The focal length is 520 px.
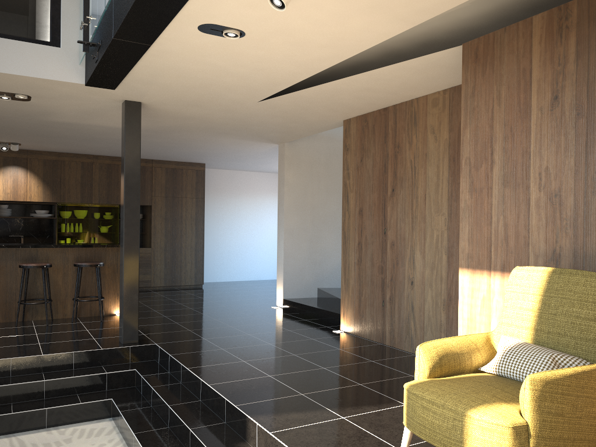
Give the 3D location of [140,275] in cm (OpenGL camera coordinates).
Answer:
(-323, -91, -1058)

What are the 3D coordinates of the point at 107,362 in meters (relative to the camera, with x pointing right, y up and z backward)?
(-2.02, -1.41, -5.48)

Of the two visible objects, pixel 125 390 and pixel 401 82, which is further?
pixel 125 390

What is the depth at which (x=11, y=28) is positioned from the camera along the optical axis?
23.5 m

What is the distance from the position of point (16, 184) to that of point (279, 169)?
492 cm

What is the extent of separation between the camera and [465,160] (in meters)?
3.79

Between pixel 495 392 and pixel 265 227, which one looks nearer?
pixel 495 392

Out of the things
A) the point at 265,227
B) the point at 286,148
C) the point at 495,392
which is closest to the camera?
the point at 495,392

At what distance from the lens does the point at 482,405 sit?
7.73 ft

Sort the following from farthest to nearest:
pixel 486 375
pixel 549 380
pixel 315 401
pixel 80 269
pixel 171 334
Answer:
pixel 80 269, pixel 171 334, pixel 315 401, pixel 486 375, pixel 549 380

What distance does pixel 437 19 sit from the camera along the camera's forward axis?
4180 mm

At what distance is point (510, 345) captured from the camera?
2.89 meters

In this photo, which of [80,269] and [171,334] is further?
[80,269]

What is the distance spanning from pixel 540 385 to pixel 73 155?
960cm

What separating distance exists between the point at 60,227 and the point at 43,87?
560cm

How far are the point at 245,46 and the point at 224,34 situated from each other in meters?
0.29

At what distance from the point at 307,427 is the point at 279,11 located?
270 cm

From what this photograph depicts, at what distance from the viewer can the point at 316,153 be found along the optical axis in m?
8.61

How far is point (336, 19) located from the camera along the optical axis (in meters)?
3.43

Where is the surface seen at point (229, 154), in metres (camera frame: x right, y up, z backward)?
(-1.31, 1.45, -9.82)

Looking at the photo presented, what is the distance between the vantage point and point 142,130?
745cm

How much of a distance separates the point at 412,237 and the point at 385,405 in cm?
213

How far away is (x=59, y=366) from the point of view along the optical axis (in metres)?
5.25
